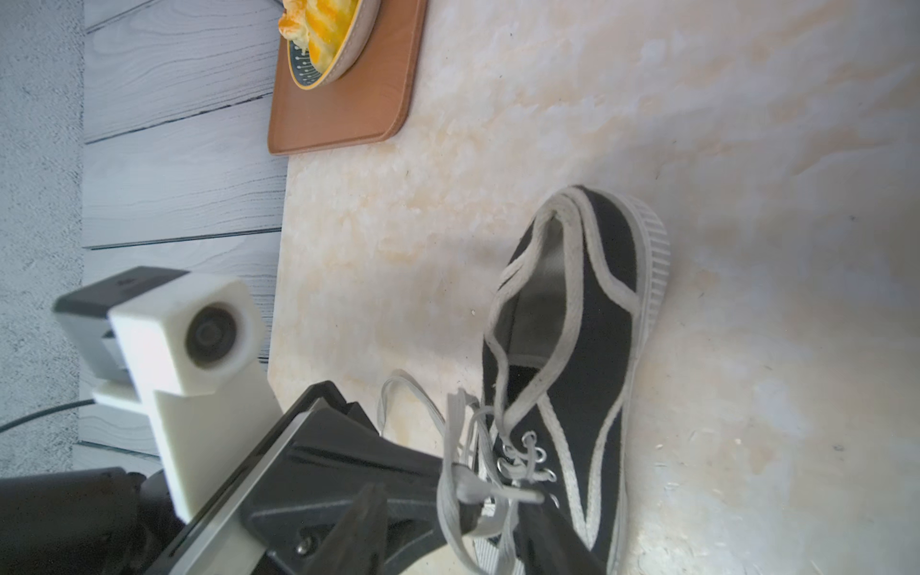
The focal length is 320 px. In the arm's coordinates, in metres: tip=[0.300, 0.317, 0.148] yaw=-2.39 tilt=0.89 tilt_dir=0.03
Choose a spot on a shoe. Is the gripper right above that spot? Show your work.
Shoe: pixel (582, 282)
Spot straight below the gripper: (557, 436)
Gap right in the image ~ 0.016 m
Gap up in the image ~ 0.063 m
Image right, in the arm's axes = (cos(yaw), sin(yaw)) = (cos(-2.39), sin(-2.39)) = (-0.731, -0.683)
Image up, in the arm's axes = (-sin(yaw), cos(yaw)) = (0.683, -0.731)
Move = gap right * image right + gap up * image up = 0.016 * (-0.731, -0.683) + 0.063 * (0.683, -0.731) = (0.031, -0.057) m
Goal = tip + move = (0.300, 0.317) + (0.031, -0.057) = (0.331, 0.260) m
Length of the move = sqrt(0.031**2 + (-0.057)**2) = 0.065 m
Lined up (within 0.02 m)? 0.065 >= 0.02, so no
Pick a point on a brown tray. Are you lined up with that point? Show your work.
Brown tray: pixel (352, 112)
Spot straight below the gripper: (557, 436)
Gap right in the image ~ -0.268 m
Gap up in the image ~ 0.282 m
Image right, in the arm's axes = (cos(yaw), sin(yaw)) = (cos(-2.39), sin(-2.39)) = (-0.731, -0.683)
Image up, in the arm's axes = (-sin(yaw), cos(yaw)) = (0.683, -0.731)
Move = gap right * image right + gap up * image up = -0.268 * (-0.731, -0.683) + 0.282 * (0.683, -0.731) = (0.389, -0.023) m
Goal = tip + move = (0.300, 0.317) + (0.389, -0.023) = (0.689, 0.294) m
Length of the move = sqrt(0.389**2 + (-0.023)**2) = 0.390 m
Lined up (within 0.02 m)? 0.390 >= 0.02, so no
